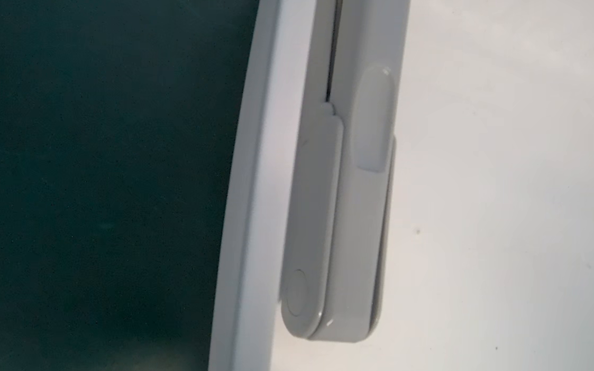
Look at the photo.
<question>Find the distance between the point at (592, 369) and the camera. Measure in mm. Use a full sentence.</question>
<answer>The point at (592, 369) is at a depth of 229mm.</answer>
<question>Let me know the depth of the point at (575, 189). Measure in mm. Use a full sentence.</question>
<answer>From the lens, the point at (575, 189) is about 220mm away.</answer>
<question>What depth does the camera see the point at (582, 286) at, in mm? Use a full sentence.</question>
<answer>The point at (582, 286) lies at roughly 226mm from the camera.</answer>
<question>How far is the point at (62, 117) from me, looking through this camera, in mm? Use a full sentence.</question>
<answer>The point at (62, 117) appears at a camera distance of 115mm.</answer>
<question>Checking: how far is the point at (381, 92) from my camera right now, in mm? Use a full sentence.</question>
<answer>Along the camera's viewing axis, the point at (381, 92) is 121mm out.</answer>
